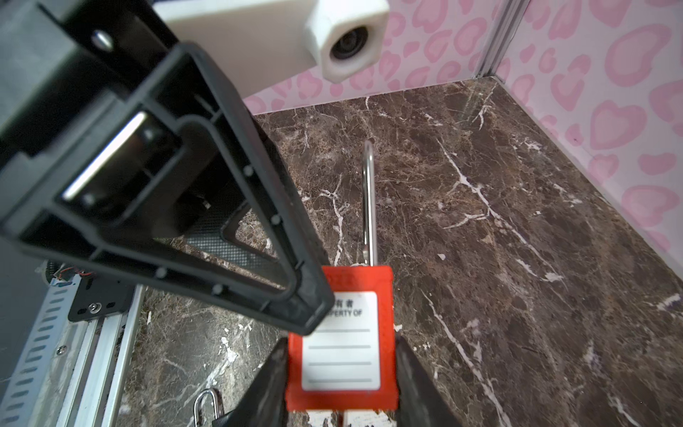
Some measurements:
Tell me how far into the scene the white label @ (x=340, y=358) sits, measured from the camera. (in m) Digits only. 0.083
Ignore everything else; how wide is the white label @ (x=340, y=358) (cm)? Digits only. 2.7
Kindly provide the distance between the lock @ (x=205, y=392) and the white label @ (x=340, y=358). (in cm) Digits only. 27.4
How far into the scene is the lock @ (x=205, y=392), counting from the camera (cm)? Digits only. 26.5
